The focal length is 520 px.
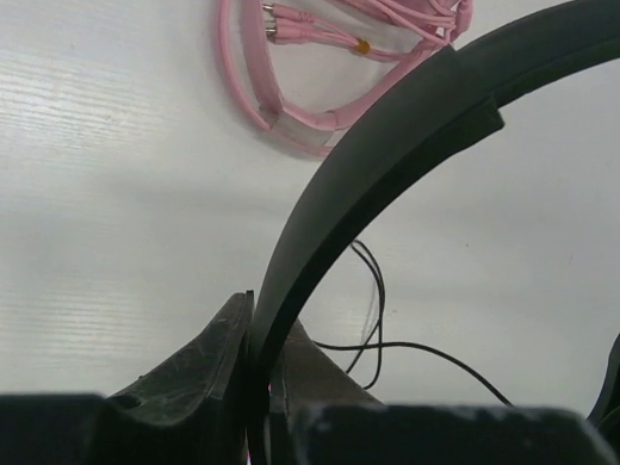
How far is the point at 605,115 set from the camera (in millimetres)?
583

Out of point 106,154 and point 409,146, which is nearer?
point 409,146

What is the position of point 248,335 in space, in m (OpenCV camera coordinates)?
(-0.013, 0.022, 0.108)

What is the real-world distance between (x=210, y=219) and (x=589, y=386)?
0.514 m

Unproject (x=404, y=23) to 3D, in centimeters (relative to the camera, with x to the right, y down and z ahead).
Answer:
(6.6, -14.7, 37.0)

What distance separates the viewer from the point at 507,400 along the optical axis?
56.7cm

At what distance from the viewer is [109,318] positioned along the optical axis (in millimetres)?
365

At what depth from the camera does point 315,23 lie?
406mm

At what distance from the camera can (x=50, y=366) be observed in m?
0.350

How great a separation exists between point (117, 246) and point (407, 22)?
0.259 metres

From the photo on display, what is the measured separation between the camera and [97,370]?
36.5 centimetres

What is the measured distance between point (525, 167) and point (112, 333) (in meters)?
0.423

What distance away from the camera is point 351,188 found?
84 millimetres

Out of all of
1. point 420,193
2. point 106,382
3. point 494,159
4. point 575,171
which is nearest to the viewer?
point 106,382

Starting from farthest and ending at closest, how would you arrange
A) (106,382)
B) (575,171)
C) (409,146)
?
1. (575,171)
2. (106,382)
3. (409,146)

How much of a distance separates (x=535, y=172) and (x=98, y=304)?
0.439 meters

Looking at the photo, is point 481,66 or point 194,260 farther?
point 194,260

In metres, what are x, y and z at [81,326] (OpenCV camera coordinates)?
(-0.163, 0.067, 0.357)

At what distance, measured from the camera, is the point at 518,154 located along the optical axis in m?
0.530

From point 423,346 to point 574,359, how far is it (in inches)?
8.97

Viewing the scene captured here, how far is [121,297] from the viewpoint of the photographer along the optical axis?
36.7 centimetres

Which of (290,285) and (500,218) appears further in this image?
(500,218)

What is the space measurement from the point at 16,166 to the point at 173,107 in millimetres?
113
